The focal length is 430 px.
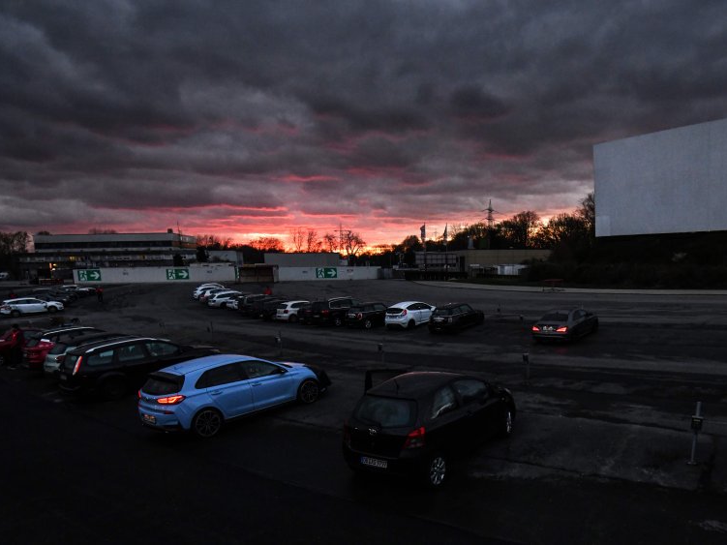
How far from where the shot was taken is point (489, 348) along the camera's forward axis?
1908cm

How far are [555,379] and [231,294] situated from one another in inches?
1231

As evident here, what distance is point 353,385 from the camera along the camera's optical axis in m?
13.2

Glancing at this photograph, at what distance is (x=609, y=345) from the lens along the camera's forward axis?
18.7m

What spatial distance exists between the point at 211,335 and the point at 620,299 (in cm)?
3161

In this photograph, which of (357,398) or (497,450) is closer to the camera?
(497,450)

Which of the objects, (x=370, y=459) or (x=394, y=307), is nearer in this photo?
(x=370, y=459)

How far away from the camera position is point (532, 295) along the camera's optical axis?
41.4 metres

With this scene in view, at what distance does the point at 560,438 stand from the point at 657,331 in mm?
15925

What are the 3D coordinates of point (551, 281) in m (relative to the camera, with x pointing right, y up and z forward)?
(21.84, -1.04, 51.03)

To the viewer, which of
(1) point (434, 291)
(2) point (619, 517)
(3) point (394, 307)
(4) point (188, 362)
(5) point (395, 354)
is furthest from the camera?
(1) point (434, 291)

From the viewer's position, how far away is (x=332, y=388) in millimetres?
12897

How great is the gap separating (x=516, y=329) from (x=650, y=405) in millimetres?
13232

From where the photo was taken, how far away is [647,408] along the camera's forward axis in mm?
10209

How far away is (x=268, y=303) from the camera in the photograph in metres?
31.6

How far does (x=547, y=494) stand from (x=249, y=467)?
501 cm

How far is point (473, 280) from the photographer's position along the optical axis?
65903 millimetres

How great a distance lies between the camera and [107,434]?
9.83 metres

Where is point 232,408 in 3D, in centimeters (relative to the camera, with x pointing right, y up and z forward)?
(-296, -307, 975)

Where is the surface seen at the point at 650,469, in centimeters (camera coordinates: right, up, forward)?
(472, -324, 725)

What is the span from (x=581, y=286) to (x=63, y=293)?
56.2 meters

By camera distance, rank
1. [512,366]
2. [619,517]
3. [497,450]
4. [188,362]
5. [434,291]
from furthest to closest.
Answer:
[434,291], [512,366], [188,362], [497,450], [619,517]

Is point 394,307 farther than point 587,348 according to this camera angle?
Yes
